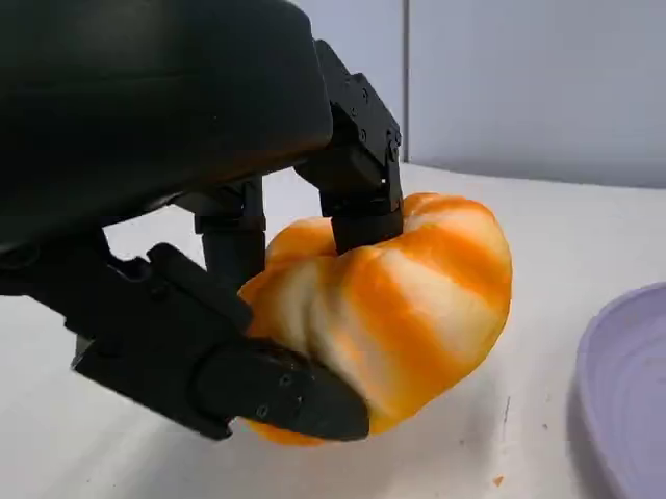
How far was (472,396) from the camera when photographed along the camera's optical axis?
19.2 centimetres

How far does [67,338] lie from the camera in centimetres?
24.6

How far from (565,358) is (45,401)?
0.868ft

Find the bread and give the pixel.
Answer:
(416,301)

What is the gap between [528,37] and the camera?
0.368m

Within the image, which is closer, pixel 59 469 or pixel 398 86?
pixel 59 469

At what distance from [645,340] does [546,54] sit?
11.24 inches

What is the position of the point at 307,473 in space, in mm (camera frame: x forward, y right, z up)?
(163, -12, -90)

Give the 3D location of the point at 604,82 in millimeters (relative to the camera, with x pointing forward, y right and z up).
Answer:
(362, 237, 152)

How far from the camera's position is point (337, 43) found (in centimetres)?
45.2

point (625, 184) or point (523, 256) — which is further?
point (625, 184)

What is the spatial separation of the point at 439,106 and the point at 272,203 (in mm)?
207

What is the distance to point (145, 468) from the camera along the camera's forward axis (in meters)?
0.169

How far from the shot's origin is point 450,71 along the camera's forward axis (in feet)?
1.358

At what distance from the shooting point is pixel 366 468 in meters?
0.164

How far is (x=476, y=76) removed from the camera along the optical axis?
40.5 cm

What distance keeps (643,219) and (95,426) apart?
394 mm

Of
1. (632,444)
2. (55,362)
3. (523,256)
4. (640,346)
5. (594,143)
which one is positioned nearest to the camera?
(632,444)
